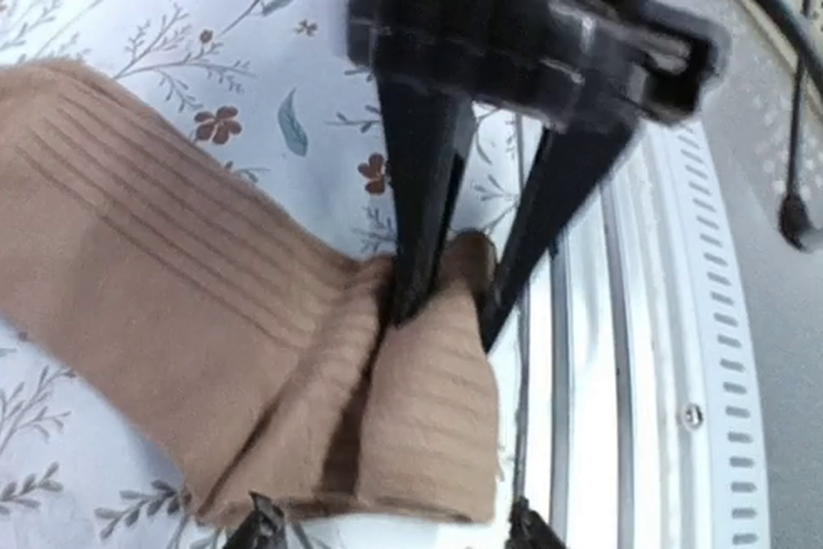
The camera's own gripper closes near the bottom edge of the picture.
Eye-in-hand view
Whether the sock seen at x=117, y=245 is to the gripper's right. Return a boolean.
false
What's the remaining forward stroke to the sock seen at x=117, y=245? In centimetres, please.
About 8.0 cm, forward only.
